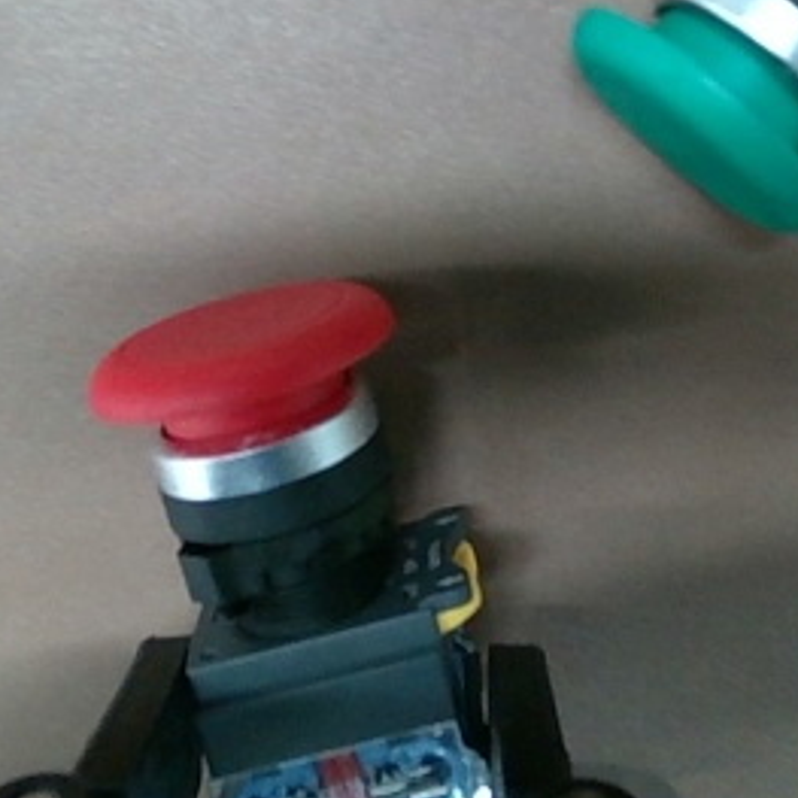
Depth of the red button at <244, 371> from the viewer?
around 5.2 inches
length the red button at <244, 371> please
around 1.4 inches
